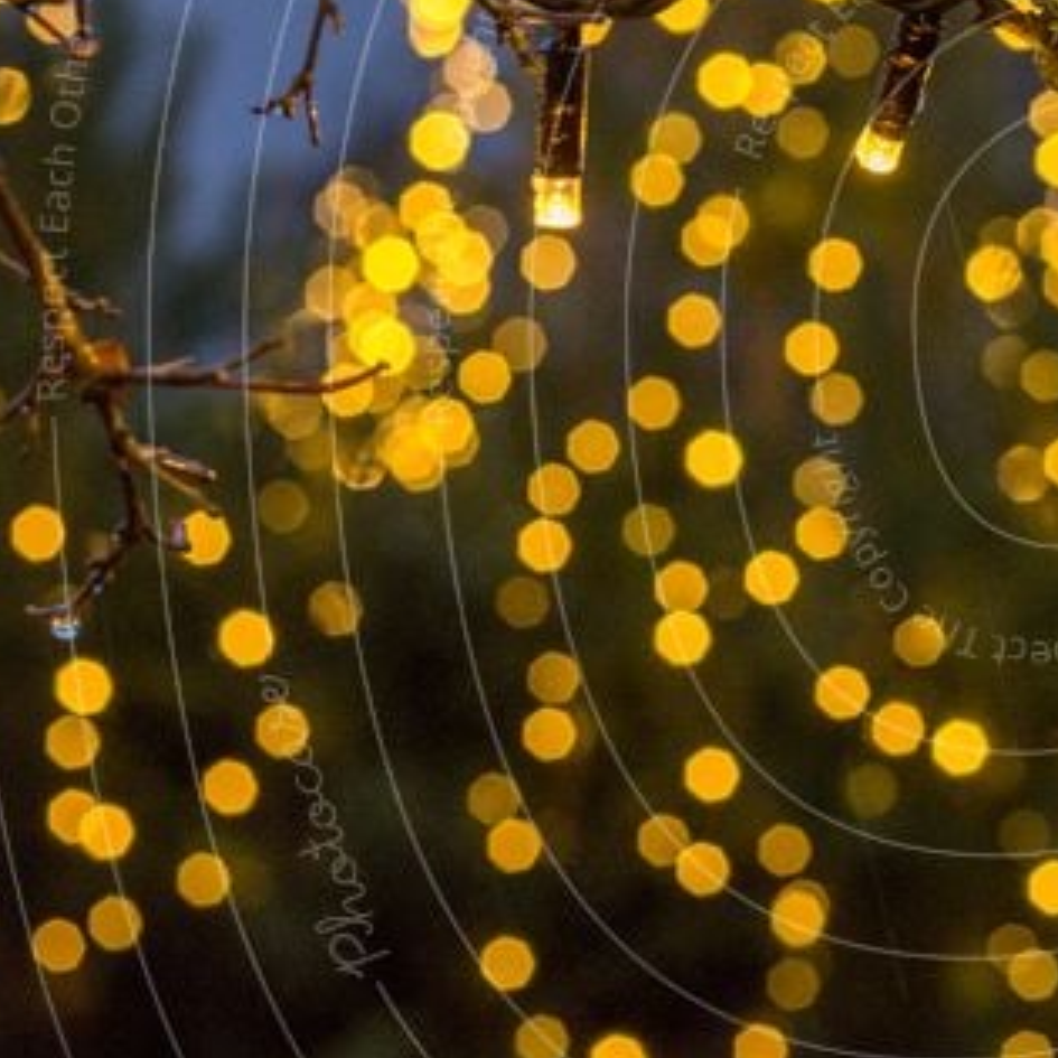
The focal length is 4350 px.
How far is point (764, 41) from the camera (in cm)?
122.6
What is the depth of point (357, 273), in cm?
120.8
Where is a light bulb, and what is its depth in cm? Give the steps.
Location: (559, 136)
Edge pixels: (552, 230), (569, 28)
Apparent size = sqrt((569 - 552)**2 + (230 - 28)**2) = 203 px
Physical size ~ 4.3 cm
Distance from the camera = focal length * physical size / apparent size = 4350 * 4.3 / 203 = 92.1 cm
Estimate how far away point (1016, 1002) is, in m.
1.267
